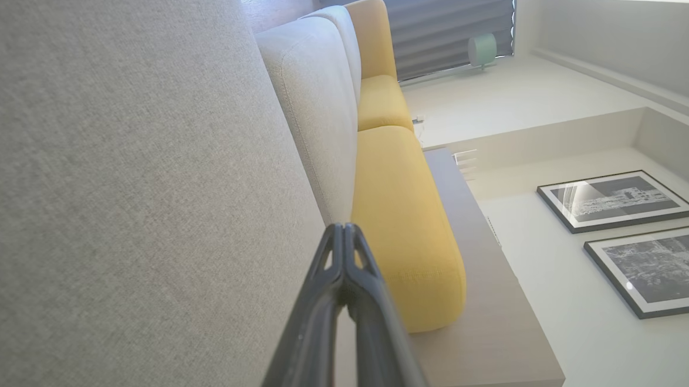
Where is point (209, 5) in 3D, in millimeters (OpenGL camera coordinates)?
(-124, 174, -266)

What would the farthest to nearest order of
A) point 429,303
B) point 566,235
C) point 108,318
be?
point 566,235
point 429,303
point 108,318

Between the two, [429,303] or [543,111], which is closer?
[429,303]

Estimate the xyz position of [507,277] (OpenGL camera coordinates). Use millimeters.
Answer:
(610, -315, -1054)

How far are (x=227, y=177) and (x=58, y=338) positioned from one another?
0.479 feet

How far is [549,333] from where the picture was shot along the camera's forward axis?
1.082m

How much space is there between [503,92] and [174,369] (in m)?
2.973

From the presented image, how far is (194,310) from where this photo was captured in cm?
17.8

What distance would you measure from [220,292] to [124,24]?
0.180 meters

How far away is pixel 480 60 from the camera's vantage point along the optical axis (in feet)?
9.960

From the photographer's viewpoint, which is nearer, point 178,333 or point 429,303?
point 178,333

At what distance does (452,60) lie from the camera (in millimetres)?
3516

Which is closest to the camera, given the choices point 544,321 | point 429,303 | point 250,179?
point 250,179

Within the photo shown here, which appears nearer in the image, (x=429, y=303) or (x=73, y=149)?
(x=73, y=149)

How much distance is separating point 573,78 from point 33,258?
130.10 inches

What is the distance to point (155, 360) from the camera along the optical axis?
14.8 cm

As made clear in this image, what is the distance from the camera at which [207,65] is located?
24.0 cm

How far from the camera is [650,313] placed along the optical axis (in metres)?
1.034

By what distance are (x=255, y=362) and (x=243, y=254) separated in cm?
8.9

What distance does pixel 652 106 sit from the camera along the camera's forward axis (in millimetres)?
1799

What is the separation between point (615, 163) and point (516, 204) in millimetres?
766

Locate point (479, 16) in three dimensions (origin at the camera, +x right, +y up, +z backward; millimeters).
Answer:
(1510, 1979, -3253)

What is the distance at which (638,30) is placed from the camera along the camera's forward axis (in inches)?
80.26
